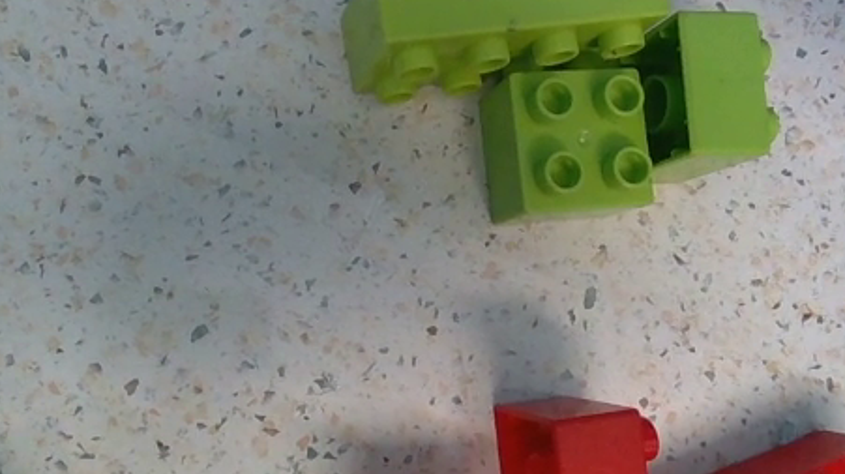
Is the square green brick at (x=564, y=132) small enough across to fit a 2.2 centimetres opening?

nope

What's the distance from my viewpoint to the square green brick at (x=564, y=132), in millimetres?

160

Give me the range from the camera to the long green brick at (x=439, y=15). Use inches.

5.7

